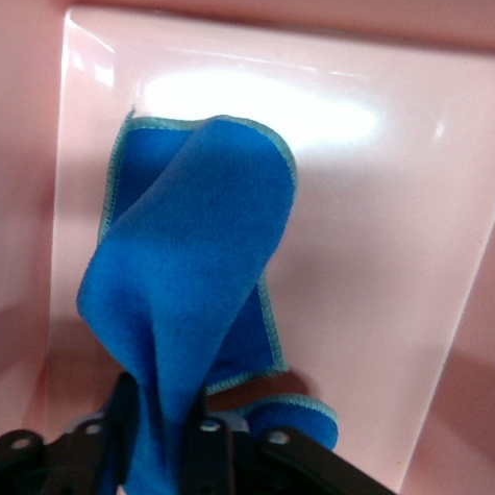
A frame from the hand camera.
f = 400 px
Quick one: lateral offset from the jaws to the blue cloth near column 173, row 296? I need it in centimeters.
0.5 centimeters right
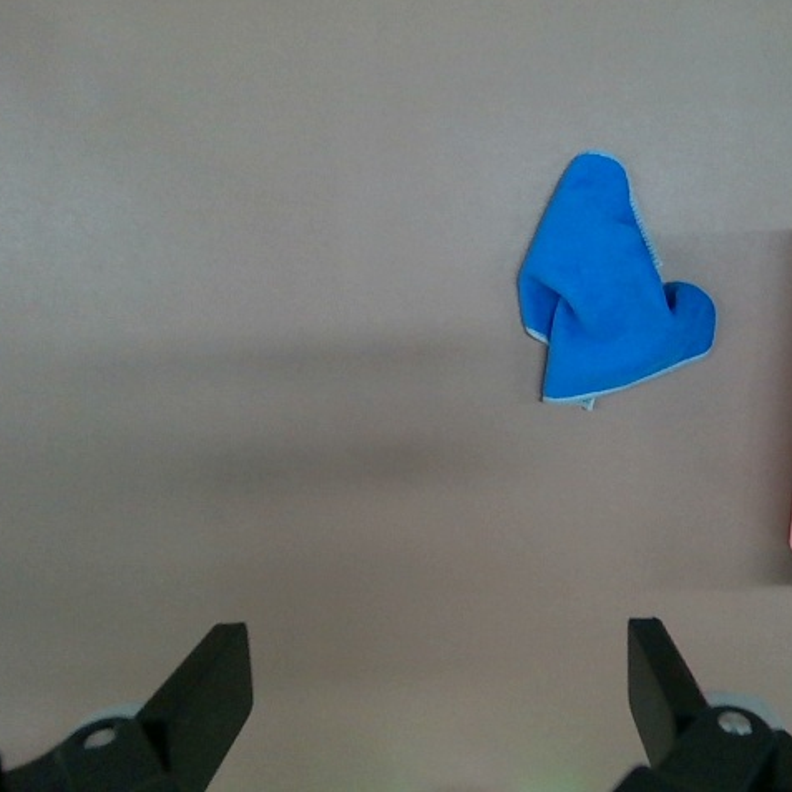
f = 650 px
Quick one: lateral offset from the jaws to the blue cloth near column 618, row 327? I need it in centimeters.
12.7 centimeters right
